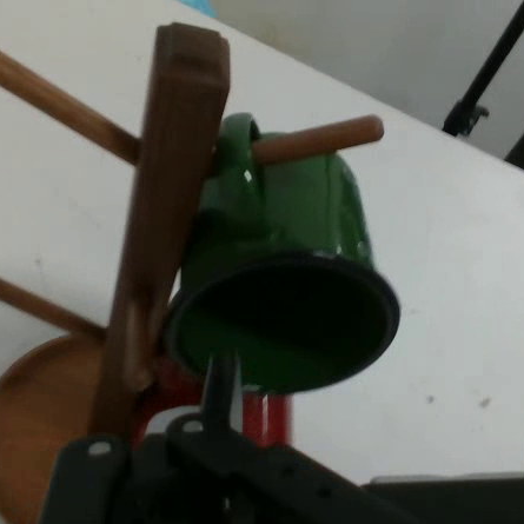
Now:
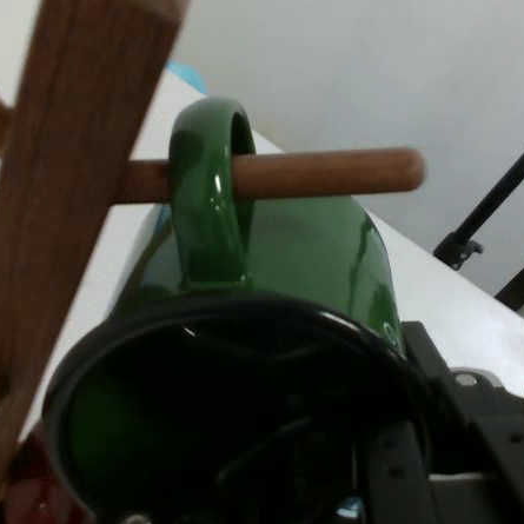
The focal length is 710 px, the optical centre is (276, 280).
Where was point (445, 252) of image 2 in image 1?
[454, 122]
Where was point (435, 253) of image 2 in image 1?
[443, 127]
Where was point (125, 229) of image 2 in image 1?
hidden
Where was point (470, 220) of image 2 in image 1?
[474, 87]
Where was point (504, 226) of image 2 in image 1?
[511, 82]
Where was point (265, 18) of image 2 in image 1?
out of view
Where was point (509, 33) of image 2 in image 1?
out of view
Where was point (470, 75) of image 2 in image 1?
out of view
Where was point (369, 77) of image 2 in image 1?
out of view
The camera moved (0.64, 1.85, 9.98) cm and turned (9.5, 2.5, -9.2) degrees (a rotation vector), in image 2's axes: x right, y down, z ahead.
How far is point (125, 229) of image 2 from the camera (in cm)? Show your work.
In image 1: hidden, so can't triangulate
Depth by eye ≈ 50.6 cm
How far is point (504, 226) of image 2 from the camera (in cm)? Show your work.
In image 1: (511, 82)
Lens distortion: small
Corrected for the turn = (511, 82) rotated by (-9.5, -2.5, 9.2) degrees = (489, 241)
Disparity in x = 489 − 504 = -15 px
Pixels from centre = 489 − 276 = 213 px
Depth = (focal length × move right − pixels from centre × move ahead) / disparity = (710 × 0.64 − 213 × 9.98) / (-15) = (454.4 − 2125.74) / (-15) = -1671.34 / (-15) = 111.4 cm
